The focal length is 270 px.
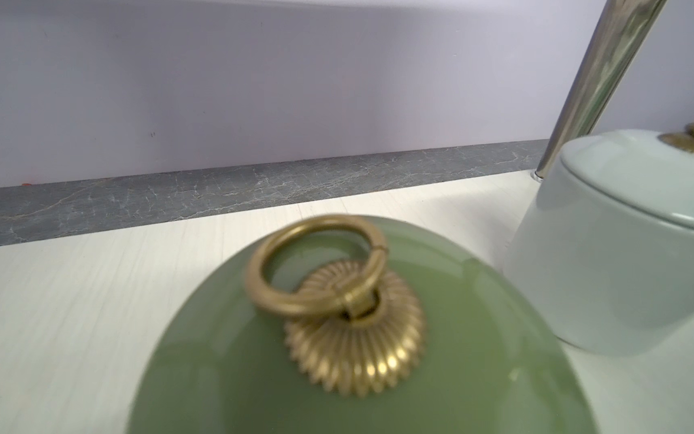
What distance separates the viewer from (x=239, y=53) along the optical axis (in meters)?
0.345

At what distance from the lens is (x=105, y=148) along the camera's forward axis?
352 millimetres

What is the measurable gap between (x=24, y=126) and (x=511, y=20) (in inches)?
26.54

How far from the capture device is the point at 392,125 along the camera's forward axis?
18.21 inches

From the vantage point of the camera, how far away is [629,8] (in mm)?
165

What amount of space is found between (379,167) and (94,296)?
1.145 ft

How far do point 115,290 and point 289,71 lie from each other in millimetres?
320

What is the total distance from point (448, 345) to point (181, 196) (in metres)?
0.361

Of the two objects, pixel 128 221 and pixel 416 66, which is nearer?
pixel 128 221

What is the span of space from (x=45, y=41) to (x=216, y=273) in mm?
410

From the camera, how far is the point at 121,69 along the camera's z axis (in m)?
0.318

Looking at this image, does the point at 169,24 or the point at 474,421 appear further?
the point at 169,24

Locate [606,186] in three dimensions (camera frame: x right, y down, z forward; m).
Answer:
(0.093, -0.010, 0.098)

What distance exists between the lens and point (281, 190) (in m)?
0.354

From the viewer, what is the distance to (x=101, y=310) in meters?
0.136

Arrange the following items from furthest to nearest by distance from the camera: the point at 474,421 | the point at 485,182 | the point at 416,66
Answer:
the point at 416,66 → the point at 485,182 → the point at 474,421

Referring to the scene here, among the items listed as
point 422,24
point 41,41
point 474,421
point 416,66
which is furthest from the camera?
point 416,66

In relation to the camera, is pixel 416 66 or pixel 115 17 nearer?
pixel 115 17

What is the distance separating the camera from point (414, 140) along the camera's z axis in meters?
0.492

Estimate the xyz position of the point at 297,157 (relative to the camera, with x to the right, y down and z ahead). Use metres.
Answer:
(-0.079, -0.090, 0.440)

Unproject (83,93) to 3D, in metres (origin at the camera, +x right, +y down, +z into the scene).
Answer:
(-0.309, -0.135, 0.318)

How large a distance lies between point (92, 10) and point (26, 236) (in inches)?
8.94

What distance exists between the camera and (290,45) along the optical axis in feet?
1.174
